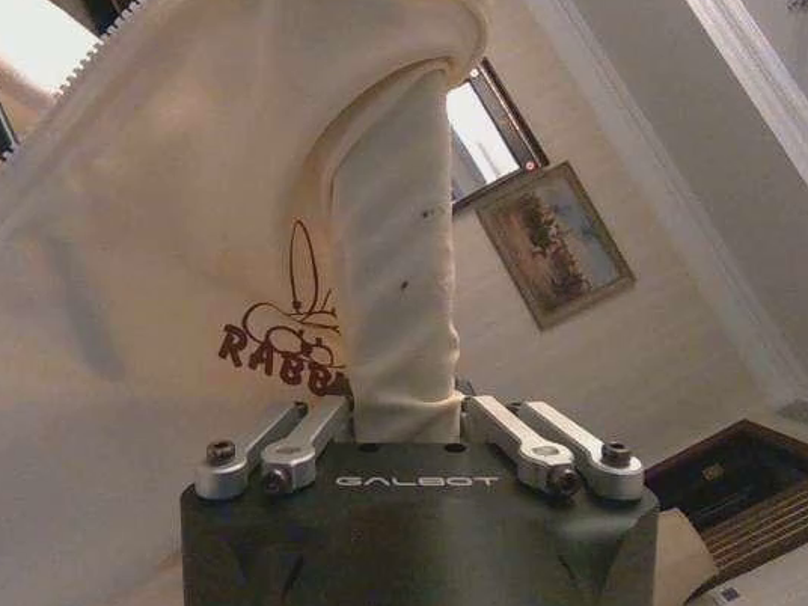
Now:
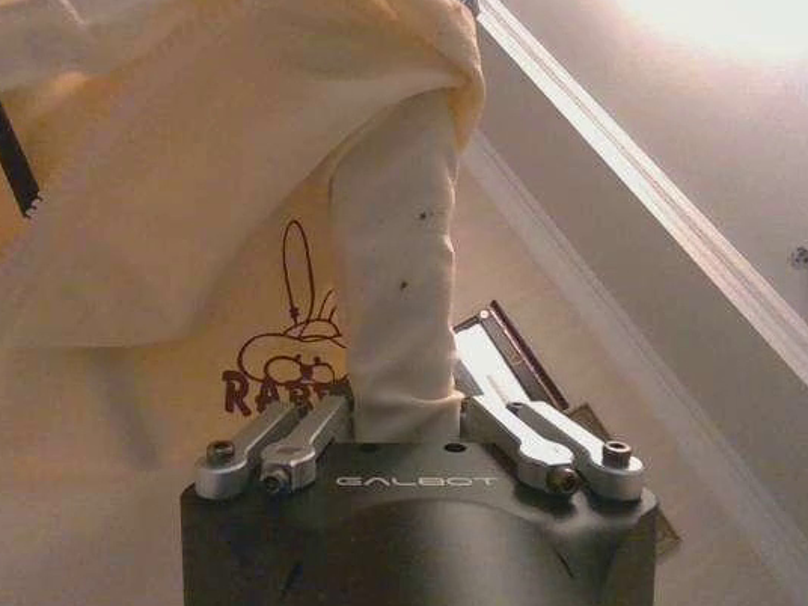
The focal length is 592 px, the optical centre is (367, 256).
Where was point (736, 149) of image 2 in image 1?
out of view
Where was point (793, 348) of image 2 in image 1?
[771, 100]
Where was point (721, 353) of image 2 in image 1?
[702, 108]
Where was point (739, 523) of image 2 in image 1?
[690, 265]
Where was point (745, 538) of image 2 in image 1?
[693, 278]
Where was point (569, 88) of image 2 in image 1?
out of view
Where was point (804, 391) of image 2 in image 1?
[771, 141]
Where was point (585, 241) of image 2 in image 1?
out of view
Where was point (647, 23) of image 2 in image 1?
out of view
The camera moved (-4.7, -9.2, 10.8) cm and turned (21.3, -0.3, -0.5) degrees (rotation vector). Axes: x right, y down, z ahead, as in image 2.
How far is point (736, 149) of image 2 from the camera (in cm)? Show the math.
Same point in image 1: out of view, so can't triangulate
Depth by eye ≈ 230.5 cm
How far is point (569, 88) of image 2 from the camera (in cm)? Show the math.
Same point in image 1: out of view, so can't triangulate
Depth by eye ≈ 306.9 cm
